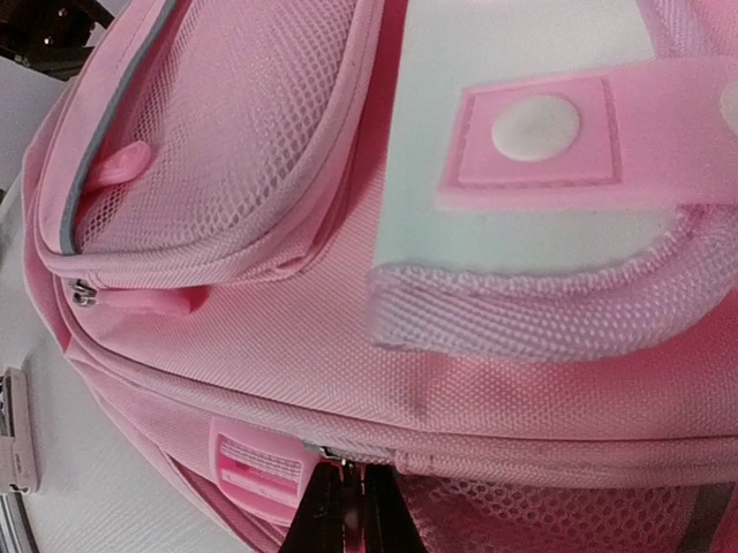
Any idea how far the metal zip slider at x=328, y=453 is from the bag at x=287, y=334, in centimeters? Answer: 2.8 cm
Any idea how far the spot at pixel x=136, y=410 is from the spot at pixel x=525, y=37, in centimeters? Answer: 15.0 cm
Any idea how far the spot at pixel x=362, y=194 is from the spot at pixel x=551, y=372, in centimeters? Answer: 5.2 cm
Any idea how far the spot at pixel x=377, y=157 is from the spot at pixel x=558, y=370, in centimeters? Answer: 5.7 cm
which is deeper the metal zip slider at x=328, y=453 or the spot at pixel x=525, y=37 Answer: I think the metal zip slider at x=328, y=453.
